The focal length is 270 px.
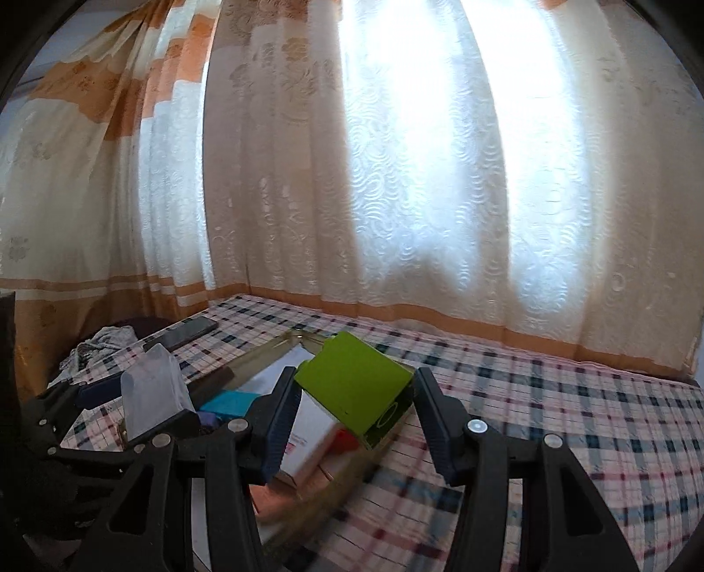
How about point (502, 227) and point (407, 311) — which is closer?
point (502, 227)

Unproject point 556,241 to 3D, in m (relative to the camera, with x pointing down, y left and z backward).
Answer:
(-0.091, -0.295, -0.308)

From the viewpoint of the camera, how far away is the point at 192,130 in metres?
0.554

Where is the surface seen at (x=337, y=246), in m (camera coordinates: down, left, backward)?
(-0.105, 0.033, -0.495)

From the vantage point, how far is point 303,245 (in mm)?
544

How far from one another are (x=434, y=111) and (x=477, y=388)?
41.3 centimetres

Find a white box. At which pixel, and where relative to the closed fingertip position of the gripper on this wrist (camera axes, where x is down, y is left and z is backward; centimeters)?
(308,434), offset (7.0, 3.9, -7.1)

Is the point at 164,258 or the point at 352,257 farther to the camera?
the point at 164,258

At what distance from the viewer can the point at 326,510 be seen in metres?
0.167

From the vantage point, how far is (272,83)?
41.2cm

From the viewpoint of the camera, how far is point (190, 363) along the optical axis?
0.375 meters

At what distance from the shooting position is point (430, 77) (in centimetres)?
30.1

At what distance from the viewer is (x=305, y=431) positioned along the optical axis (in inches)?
8.01

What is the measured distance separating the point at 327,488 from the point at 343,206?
417mm

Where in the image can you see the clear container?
(154, 396)

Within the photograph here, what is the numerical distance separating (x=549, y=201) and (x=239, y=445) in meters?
0.430

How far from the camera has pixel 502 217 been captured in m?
0.338

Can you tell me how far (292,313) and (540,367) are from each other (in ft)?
1.591

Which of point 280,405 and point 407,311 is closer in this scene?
point 280,405
